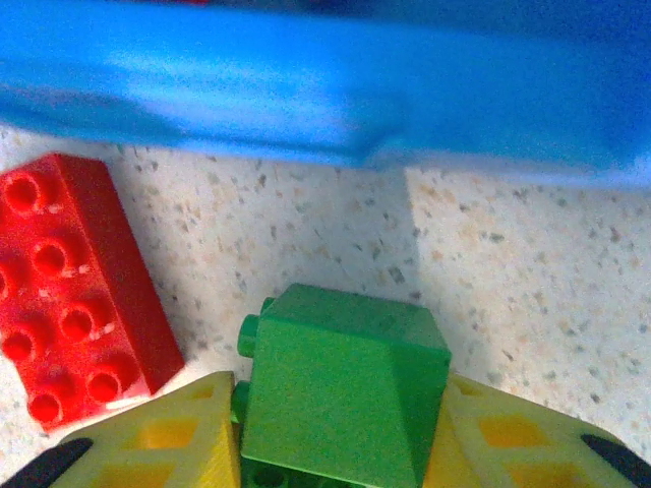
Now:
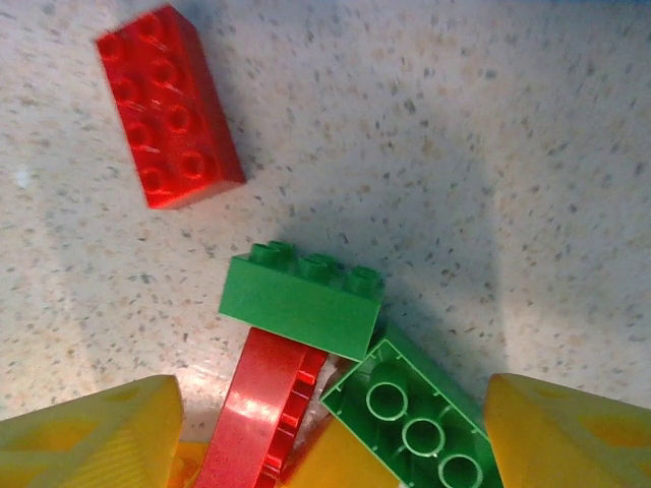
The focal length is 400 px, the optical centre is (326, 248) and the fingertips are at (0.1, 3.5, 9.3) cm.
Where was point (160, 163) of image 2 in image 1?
[55, 382]
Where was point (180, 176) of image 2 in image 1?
[85, 399]
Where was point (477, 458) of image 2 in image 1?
out of view
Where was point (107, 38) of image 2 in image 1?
out of view
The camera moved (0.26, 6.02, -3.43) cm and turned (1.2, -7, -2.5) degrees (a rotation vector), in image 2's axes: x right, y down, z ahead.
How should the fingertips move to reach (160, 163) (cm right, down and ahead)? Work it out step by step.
In image 1: (55, 382)
Lens distortion: small
Without the rotation = (55, 382) rotated by (-1.2, 7, 2.5) degrees = (114, 371)
Shift in y = 371 − 163 = 208 px
Pixels from centre = 371 − 248 = 123 px
Depth = (focal length × move down − pixels from centre × move ahead) ÷ shift = (400 × 6.02 − 123 × (-3.43)) ÷ 208 = (2408 − (-421.89)) ÷ 208 = 2829.89 ÷ 208 = 13.6 cm
Right of the camera = (x − centre x) × depth ÷ focal length = (160 − 326) × 13.6 ÷ 400 = -5.6 cm
Down from the camera = (y − centre y) × depth ÷ focal length = (163 − 248) × 13.6 ÷ 400 = -2.9 cm
From the fingertips = (right, down, depth) − fingertips = (-5.6, -2.9, 13.6) − (0.1, 3.5, 9.3) = (-5.7, -6.4, 4.3) cm
If I closed now, would that point be between the fingertips? no
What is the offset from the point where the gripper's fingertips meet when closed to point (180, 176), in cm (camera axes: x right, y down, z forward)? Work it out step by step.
In image 1: (85, 399)
Lens distortion: small
Without the rotation = (85, 399) rotated by (-1.2, 7, 2.5) degrees = (140, 390)
Shift in y = 390 − 176 = 214 px
Pixels from centre = 390 − 248 = 142 px
Depth = (focal length × move down − pixels from centre × move ahead) ÷ shift = (400 × 6.02 − 142 × (-3.43)) ÷ 214 = (2408 − (-487.06)) ÷ 214 = 2895.06 ÷ 214 = 13.5 cm
Right of the camera = (x − centre x) × depth ÷ focal length = (180 − 326) × 13.5 ÷ 400 = -4.9 cm
Down from the camera = (y − centre y) × depth ÷ focal length = (176 − 248) × 13.5 ÷ 400 = -2.4 cm
From the fingertips = (right, down, depth) − fingertips = (-4.9, -2.4, 13.5) − (0.1, 3.5, 9.3) = (-5.0, -5.9, 4.2) cm
If I closed now, would that point be between the fingertips? no
